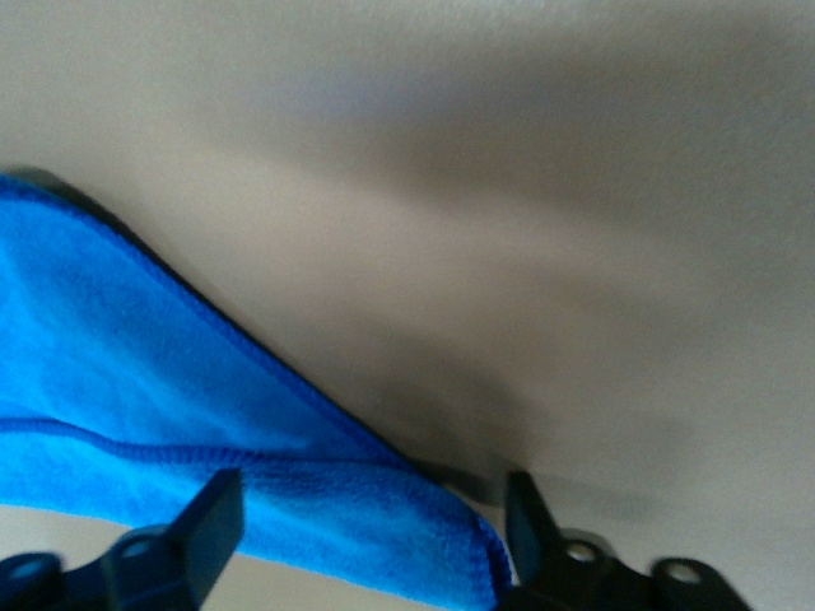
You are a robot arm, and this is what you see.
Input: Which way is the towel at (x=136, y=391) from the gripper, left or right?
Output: left
